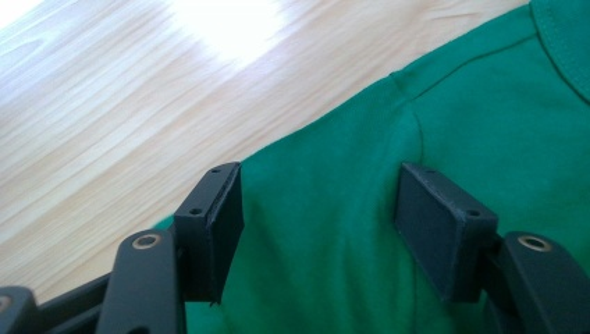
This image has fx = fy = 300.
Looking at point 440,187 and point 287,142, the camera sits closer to point 440,187.
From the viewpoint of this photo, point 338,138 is 0.135 meters away.
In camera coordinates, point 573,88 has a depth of 0.115 meters.
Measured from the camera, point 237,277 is 0.117 meters away.
